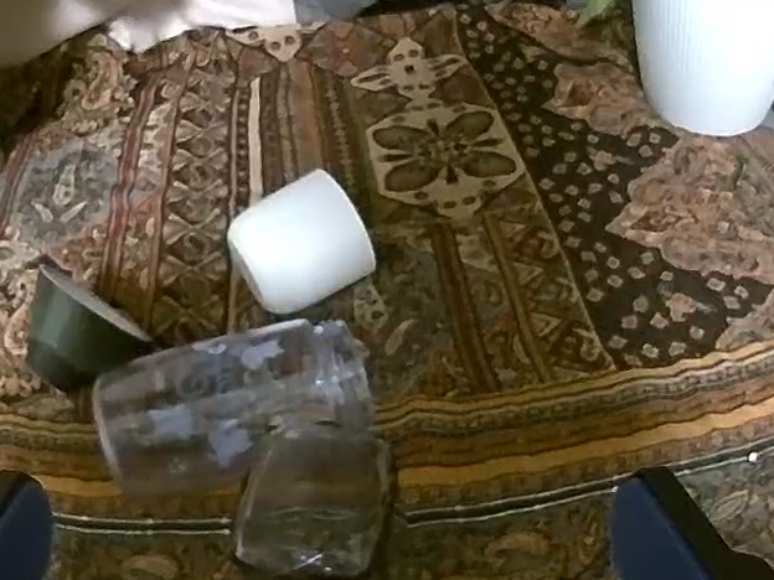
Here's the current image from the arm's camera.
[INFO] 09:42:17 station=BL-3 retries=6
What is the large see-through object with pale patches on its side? It is a clear container, like a jar or bottle, lying on its side.
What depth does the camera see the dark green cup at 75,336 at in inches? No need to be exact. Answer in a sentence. The distance from the camera to the dark green cup at 75,336 is 15 inches.
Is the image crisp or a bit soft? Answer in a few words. A bit soft and grainy.
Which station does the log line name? The log line names station BL-3.
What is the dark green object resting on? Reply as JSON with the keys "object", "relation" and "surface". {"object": "dark green cup", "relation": "on", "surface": "patterned cloth"}
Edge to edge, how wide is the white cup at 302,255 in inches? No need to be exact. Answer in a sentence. The true width of the white cup at 302,255 is 3 inches.
